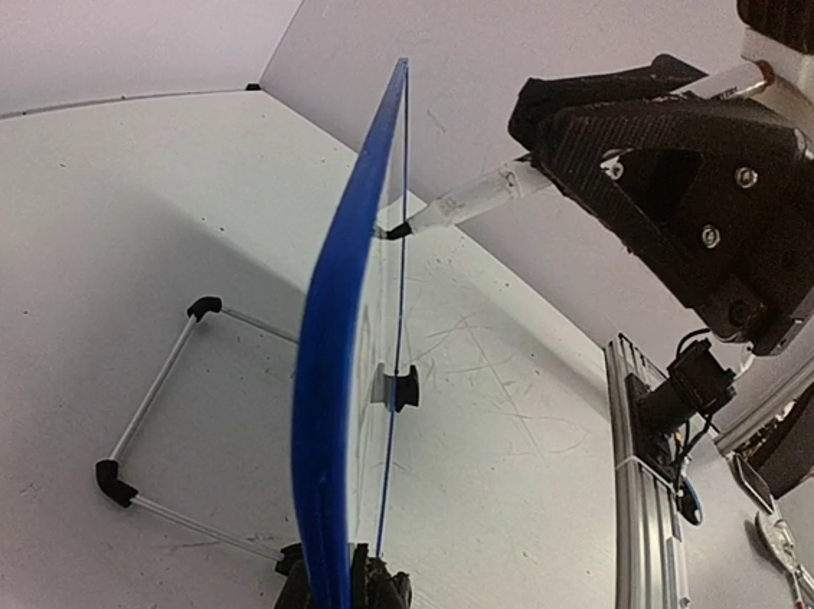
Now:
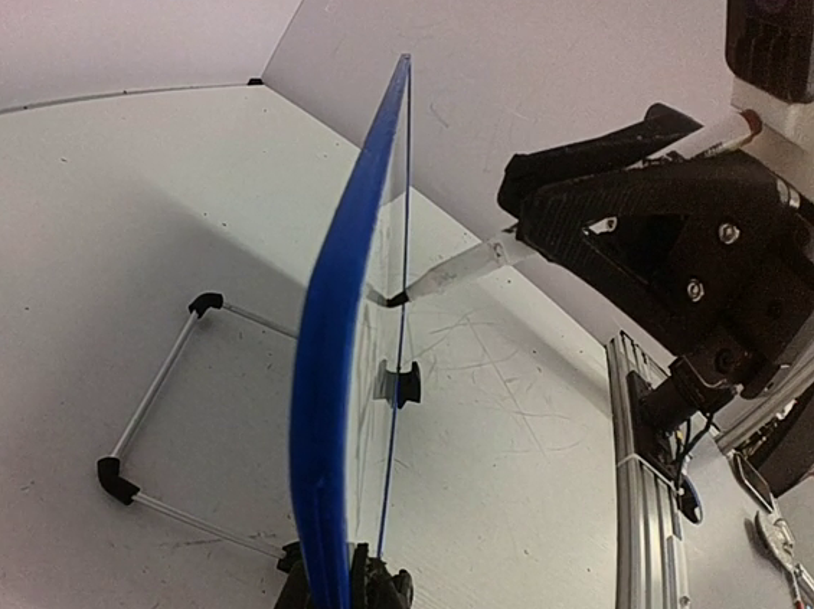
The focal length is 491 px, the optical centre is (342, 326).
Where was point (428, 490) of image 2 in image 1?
[426, 492]
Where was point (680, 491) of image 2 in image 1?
[680, 493]
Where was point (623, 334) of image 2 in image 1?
[621, 337]
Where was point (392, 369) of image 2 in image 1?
[390, 372]
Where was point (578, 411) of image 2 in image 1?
[576, 413]
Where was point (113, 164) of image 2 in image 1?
[111, 169]
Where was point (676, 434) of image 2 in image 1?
[675, 436]
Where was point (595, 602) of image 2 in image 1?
[595, 604]
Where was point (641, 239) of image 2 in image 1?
moved
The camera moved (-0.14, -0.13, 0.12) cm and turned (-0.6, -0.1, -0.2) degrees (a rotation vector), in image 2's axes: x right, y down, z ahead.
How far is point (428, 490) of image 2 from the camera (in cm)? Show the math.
In image 1: (426, 492)
Lens distortion: too large to triangulate
Depth ≈ 32.3 cm
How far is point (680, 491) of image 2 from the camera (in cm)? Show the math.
In image 1: (680, 493)
Lens distortion: too large to triangulate
Depth ≈ 48.9 cm
